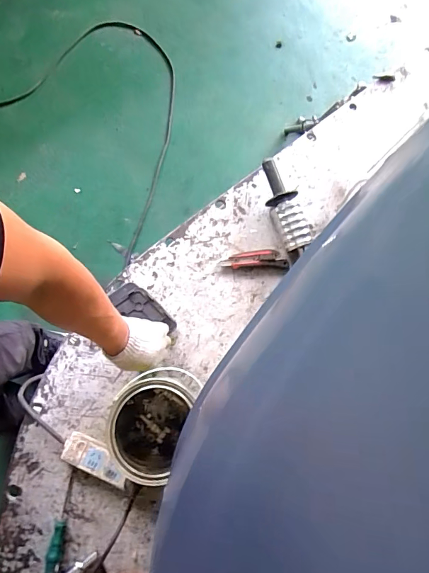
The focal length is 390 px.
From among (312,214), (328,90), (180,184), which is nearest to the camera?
(312,214)

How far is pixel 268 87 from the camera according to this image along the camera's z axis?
5.307 ft

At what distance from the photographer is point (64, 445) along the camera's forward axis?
2.481 ft

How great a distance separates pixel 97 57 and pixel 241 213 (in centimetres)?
113.2

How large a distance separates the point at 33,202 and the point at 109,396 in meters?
1.025

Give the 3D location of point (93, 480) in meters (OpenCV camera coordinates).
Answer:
(-0.230, 0.364, 0.763)

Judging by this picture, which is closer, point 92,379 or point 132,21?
point 92,379

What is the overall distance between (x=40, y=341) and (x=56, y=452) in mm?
472

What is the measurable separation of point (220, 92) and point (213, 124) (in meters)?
0.182

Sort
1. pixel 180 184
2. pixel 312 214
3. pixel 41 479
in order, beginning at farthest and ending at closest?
pixel 180 184, pixel 312 214, pixel 41 479

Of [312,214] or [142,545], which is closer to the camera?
[142,545]

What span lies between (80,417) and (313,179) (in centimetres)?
73.8

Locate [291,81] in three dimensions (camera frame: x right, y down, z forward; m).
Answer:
(0.321, -0.864, 1.622)

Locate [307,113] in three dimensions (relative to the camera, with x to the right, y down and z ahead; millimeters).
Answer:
(373, -701, 1568)

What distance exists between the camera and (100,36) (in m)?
1.536

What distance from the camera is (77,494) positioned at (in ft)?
2.480

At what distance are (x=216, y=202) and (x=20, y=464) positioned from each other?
2.203 feet

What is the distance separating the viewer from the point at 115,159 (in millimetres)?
1507

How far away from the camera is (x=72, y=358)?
80.0cm

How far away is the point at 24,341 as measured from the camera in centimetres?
92.3

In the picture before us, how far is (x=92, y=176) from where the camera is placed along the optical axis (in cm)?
149.3

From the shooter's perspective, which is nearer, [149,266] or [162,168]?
[149,266]

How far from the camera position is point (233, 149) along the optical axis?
5.159 ft
